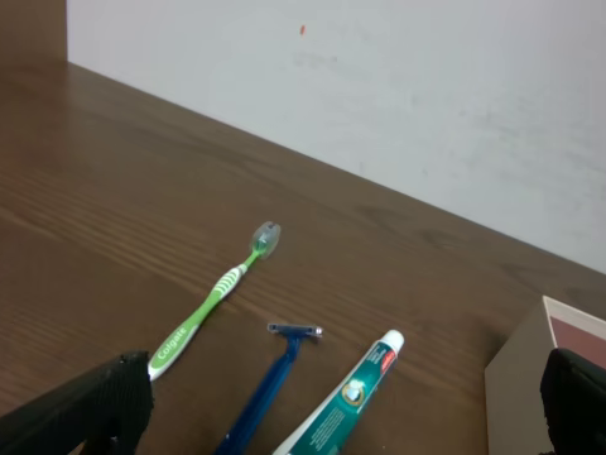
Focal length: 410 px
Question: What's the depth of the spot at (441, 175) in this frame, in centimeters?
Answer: about 58.0 centimeters

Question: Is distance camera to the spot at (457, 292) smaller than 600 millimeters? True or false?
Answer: true

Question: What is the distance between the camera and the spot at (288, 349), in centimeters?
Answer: about 31.1 centimeters

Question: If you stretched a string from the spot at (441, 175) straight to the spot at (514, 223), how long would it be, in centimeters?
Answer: about 13.1 centimeters

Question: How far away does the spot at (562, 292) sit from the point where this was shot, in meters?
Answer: about 0.497 meters

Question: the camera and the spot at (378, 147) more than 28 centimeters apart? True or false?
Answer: true

